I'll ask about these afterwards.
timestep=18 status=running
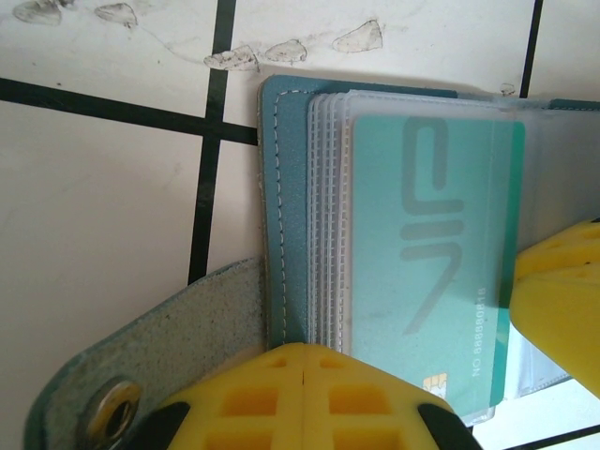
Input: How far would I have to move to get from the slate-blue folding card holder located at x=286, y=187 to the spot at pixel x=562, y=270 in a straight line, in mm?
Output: Straight line: 75 millimeters.
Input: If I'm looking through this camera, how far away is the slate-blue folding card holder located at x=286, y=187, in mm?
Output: Roughly 82 millimeters.
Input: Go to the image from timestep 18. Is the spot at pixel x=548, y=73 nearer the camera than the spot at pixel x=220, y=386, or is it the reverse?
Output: The spot at pixel x=220, y=386 is nearer.
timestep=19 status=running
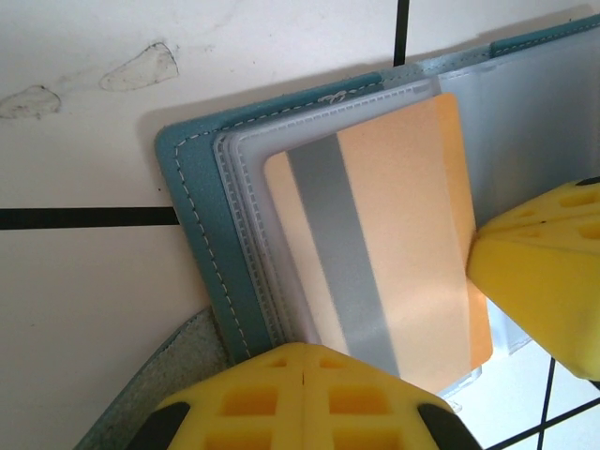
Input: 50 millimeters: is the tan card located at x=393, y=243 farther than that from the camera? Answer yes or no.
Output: yes
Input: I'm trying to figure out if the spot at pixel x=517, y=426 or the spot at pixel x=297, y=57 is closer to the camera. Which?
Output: The spot at pixel x=297, y=57 is closer to the camera.
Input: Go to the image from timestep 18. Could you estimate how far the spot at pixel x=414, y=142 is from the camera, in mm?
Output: Roughly 89 millimeters from the viewpoint.
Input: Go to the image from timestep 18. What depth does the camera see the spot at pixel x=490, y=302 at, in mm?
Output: Approximately 107 millimeters.
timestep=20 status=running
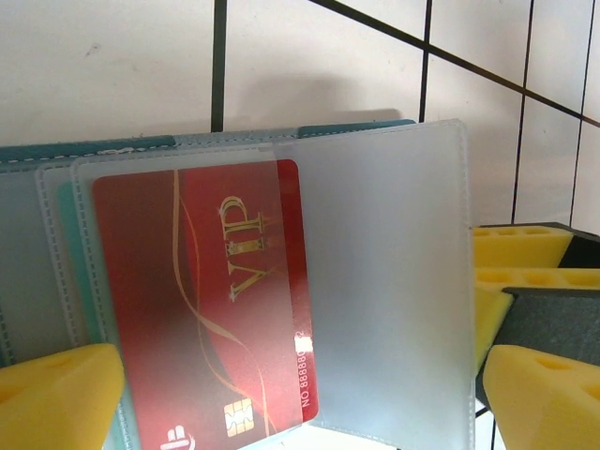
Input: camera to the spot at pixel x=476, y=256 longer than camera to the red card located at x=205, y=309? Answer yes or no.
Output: yes
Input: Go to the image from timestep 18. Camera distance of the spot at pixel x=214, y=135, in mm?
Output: Its depth is about 82 millimeters.
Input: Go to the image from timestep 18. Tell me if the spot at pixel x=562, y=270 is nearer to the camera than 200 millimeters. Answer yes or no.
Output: yes
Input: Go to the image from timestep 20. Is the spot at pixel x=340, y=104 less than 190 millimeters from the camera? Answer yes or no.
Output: yes
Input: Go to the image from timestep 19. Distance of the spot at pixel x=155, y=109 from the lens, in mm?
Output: The depth is 75 millimeters.
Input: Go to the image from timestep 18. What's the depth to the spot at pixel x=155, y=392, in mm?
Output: 74 millimeters, roughly.
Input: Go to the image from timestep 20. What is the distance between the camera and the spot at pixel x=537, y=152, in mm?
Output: It's 242 millimeters away.
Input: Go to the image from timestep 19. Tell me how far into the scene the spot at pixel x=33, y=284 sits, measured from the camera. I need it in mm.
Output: The camera is 71 millimeters from the spot at pixel x=33, y=284.
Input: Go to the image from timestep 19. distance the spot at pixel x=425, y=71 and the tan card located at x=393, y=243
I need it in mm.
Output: roughly 48 millimeters
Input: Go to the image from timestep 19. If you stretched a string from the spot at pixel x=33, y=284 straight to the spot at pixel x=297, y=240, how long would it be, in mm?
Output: ~53 millimeters
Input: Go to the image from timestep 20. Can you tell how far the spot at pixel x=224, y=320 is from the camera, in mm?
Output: 98 millimeters or so.
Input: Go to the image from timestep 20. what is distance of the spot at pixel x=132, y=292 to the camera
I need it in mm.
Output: About 86 millimeters from the camera.
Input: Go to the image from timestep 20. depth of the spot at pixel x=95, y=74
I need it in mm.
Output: 92 millimeters.
